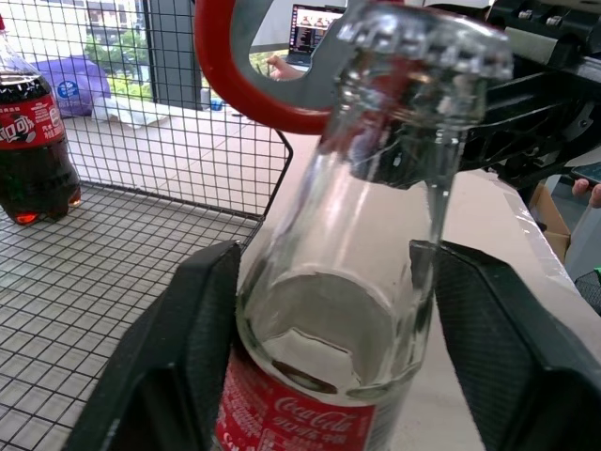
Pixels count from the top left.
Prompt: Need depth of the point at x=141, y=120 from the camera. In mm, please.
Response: 541 mm.

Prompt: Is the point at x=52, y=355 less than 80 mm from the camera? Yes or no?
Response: No.

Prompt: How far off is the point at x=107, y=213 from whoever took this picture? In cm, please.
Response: 33.2 cm.

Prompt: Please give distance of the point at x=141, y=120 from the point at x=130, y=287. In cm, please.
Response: 37.0 cm.

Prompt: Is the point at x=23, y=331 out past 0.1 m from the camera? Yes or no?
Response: Yes.

